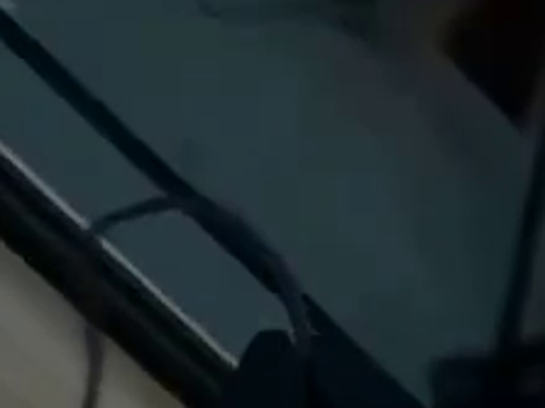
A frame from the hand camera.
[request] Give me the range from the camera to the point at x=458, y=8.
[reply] Approximately 3.22 meters
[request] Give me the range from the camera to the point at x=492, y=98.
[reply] Approximately 2.95 meters
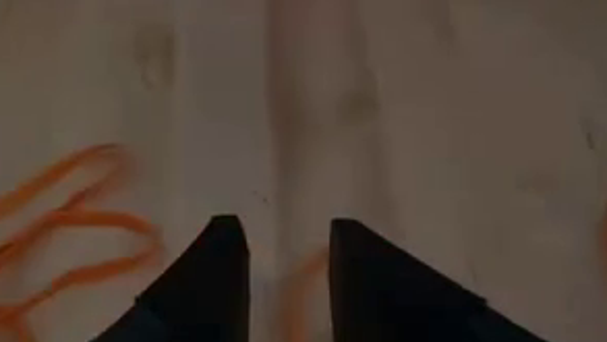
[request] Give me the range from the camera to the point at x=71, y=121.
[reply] Approximately 0.28 meters
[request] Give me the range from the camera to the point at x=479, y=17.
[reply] Approximately 0.34 meters
